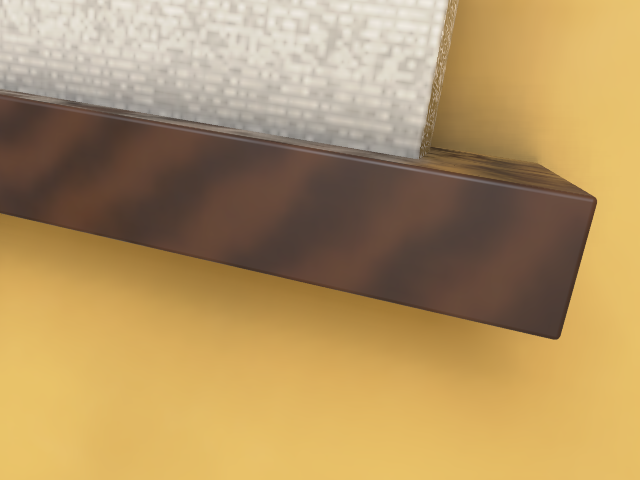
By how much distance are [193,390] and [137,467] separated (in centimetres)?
9.0

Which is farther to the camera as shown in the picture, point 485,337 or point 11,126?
point 485,337

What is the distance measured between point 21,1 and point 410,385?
0.303 meters

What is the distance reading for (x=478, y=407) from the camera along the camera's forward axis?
0.353 metres

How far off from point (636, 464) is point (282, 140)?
300 mm

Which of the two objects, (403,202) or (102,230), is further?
(102,230)

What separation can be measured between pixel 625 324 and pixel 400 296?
197mm

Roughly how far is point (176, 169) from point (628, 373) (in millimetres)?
285

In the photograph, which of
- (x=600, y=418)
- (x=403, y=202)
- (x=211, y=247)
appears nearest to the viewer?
(x=403, y=202)

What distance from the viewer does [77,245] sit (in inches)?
16.05

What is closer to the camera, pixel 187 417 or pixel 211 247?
pixel 211 247

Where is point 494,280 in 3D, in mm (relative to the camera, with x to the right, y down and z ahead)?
(59, 14, 186)

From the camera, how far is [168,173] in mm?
209

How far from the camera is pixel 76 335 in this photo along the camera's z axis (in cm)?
42.5

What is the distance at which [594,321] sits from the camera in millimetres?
324

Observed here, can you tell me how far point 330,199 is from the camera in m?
0.195

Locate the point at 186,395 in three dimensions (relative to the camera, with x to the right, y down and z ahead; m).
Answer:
(-0.100, 0.116, 0.410)

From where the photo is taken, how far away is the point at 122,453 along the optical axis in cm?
43.7

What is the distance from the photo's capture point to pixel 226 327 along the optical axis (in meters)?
0.389

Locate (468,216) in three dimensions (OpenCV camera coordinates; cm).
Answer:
(5.0, -0.8, 18.4)

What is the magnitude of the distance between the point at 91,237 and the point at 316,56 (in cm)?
26.0

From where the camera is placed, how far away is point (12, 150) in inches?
8.88

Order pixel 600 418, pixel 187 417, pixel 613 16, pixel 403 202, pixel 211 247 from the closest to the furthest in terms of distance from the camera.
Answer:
pixel 403 202
pixel 211 247
pixel 613 16
pixel 600 418
pixel 187 417
